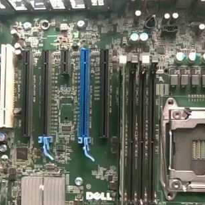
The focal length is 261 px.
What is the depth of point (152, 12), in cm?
27.1
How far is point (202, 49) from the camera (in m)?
0.27
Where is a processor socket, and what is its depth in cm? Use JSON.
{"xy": [200, 143], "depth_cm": 26.3}
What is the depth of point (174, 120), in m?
0.26
